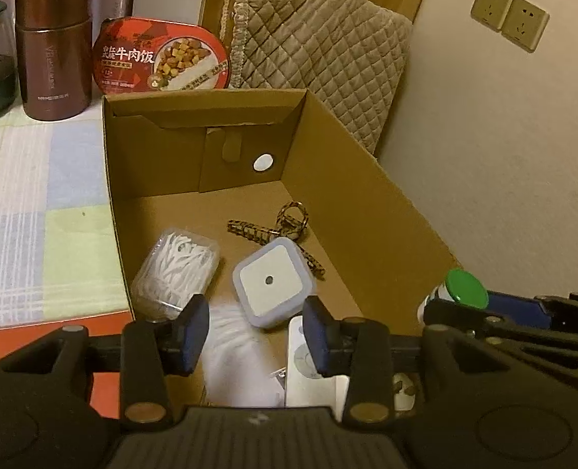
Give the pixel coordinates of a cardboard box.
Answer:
(370, 204)

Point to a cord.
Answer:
(268, 235)

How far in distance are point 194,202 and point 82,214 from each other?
0.125 meters

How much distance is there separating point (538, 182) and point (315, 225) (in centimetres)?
50.0

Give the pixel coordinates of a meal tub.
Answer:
(163, 58)

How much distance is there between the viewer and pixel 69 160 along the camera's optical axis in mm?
405

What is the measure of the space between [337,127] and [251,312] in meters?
0.188

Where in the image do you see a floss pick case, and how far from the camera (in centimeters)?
[176, 275], 31.7 centimeters

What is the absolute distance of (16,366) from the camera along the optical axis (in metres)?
0.068

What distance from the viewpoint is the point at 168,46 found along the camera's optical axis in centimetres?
47.0

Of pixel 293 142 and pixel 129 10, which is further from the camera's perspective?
pixel 129 10

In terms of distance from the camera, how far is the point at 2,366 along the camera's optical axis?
6.3 cm

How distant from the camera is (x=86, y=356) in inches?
3.27

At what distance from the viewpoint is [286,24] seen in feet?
1.928

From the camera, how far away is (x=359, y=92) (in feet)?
2.476

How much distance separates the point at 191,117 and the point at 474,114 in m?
0.625

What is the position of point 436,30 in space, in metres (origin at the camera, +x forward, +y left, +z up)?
(0.728, -0.343, 0.451)

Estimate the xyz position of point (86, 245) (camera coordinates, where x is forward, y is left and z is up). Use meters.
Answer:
(0.338, 0.197, -0.013)

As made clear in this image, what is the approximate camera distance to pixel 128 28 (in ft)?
1.479

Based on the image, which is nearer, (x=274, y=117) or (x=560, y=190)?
(x=274, y=117)

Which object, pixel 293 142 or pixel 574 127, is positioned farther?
pixel 574 127

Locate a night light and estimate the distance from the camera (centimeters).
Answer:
(268, 288), 31.8 centimeters
